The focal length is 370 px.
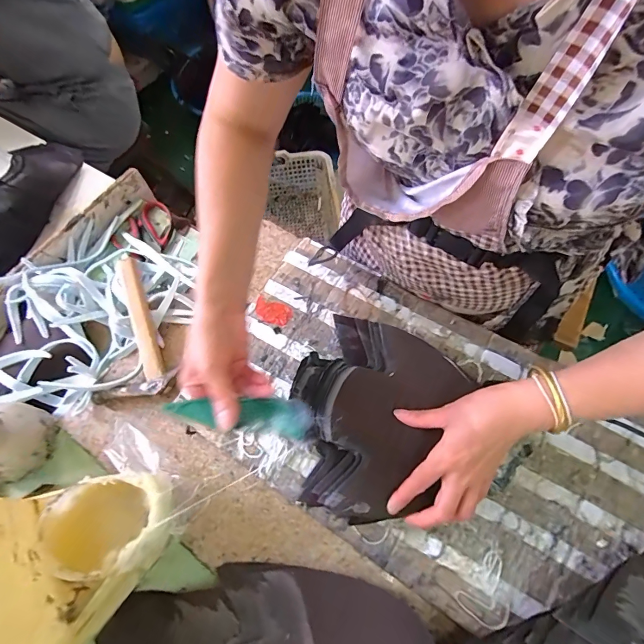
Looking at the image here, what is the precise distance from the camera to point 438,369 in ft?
1.334

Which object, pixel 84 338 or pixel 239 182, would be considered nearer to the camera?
pixel 239 182

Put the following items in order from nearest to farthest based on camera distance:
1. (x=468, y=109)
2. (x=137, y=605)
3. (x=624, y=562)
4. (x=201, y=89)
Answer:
1. (x=468, y=109)
2. (x=624, y=562)
3. (x=137, y=605)
4. (x=201, y=89)

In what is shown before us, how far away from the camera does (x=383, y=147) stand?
0.872 feet

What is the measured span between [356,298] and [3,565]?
42.4 cm

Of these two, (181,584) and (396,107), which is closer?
(396,107)

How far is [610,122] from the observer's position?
176mm

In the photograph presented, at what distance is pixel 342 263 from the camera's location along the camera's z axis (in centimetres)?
51.6

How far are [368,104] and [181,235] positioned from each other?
0.424 metres

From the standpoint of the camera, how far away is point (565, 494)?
0.392 metres

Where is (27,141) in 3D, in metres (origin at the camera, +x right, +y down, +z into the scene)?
(-0.615, -0.377, 0.766)

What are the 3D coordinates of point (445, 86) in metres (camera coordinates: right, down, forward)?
(0.069, -0.132, 0.206)

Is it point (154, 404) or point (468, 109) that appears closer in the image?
point (468, 109)

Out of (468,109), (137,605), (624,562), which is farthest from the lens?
(137,605)

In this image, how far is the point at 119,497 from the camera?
399 millimetres

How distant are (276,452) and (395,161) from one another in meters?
0.321

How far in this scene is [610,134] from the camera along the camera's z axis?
0.177 metres

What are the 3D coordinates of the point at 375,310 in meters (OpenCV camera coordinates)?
(0.070, -0.016, 0.482)

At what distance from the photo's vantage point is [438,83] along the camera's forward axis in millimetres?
206

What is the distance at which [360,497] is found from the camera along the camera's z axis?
1.193 feet

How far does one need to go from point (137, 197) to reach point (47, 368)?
295 mm

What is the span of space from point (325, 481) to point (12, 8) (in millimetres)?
948

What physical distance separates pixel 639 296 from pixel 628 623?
111.3cm
